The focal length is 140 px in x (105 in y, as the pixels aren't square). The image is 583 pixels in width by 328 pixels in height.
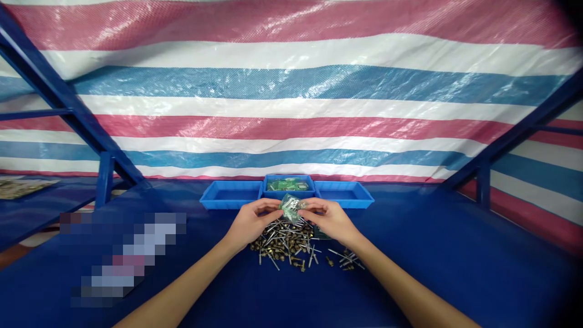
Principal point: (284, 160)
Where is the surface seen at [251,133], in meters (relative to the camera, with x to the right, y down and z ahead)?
(-0.082, -0.091, 0.352)

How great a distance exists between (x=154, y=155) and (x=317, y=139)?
19.42 inches

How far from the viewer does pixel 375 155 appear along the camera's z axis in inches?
17.68

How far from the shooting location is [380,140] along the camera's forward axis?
0.418m

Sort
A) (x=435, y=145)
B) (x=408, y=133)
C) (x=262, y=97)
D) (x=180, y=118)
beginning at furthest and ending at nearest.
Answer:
(x=435, y=145), (x=408, y=133), (x=180, y=118), (x=262, y=97)

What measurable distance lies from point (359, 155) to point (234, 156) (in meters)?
0.393

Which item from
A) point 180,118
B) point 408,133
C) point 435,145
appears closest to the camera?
point 180,118

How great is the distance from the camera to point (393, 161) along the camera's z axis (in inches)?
18.75

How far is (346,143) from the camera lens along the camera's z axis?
42.6 centimetres

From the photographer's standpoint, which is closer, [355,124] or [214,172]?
[355,124]

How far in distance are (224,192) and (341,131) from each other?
41.5 centimetres

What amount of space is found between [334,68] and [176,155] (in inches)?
19.50

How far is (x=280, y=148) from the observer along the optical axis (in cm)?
40.1

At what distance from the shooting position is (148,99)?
330mm

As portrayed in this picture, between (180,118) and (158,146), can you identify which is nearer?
(180,118)

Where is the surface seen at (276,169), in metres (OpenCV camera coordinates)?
(-0.027, 0.041, 0.493)

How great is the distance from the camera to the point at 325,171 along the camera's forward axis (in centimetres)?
50.0

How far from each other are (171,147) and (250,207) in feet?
1.087

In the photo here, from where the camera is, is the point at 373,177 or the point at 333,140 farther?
the point at 373,177

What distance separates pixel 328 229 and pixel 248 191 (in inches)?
10.44

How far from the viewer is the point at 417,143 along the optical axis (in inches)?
17.08

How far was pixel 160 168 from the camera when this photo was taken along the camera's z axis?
460 mm

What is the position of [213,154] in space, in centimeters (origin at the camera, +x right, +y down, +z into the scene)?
(-20.1, -2.3, 40.0)
